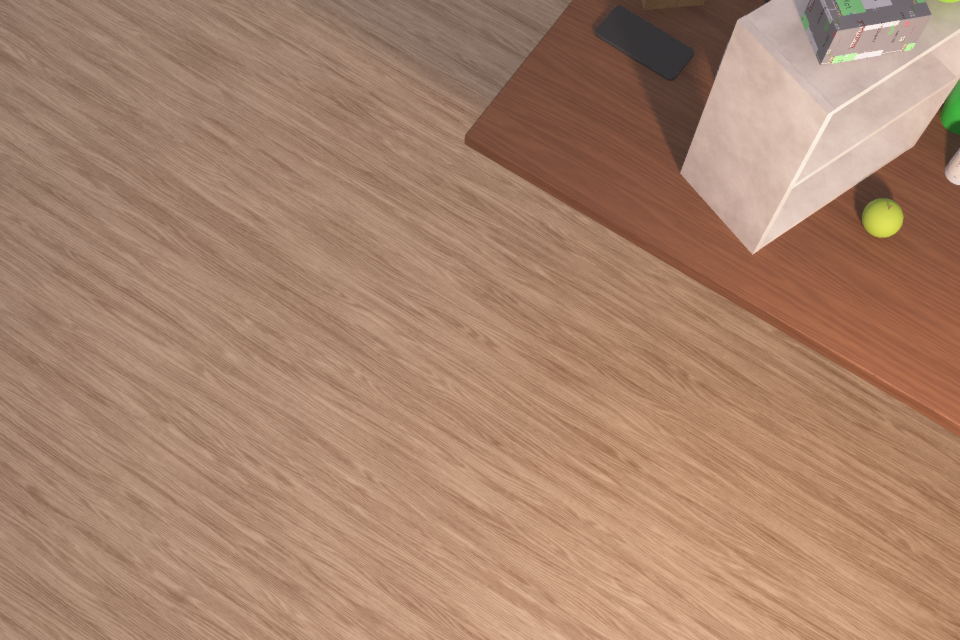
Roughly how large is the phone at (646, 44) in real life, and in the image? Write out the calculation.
Actual size ≈ 15.5 cm
Endpoints: (605, 19), (684, 67)
Apparent size = √((684 - 605)² + (67 - 19)²) = 92 px
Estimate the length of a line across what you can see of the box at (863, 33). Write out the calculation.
Actual size ≈ 14.1 cm
Endpoints: (806, 33), (921, 33)
Apparent size = 921 - 806 = 115 px
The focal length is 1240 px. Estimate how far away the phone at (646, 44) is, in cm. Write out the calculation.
Distance = focal length × actual size / apparent size = 1240 × 15.5 / 92 = 208.9 cm
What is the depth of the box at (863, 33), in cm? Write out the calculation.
Distance = focal length × actual size / apparent size = 1240 × 14.1 / 115 = 152.0 cm
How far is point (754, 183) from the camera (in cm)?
178.8
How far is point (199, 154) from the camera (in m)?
2.786
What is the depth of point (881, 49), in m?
1.584
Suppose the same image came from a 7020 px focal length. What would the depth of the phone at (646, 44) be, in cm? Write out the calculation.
Distance = focal length × actual size / apparent size = 7020 × 15.5 / 92 = 1182.7 cm
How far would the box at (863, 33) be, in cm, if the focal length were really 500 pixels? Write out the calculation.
Distance = focal length × actual size / apparent size = 500 × 14.1 / 115 = 61.3 cm
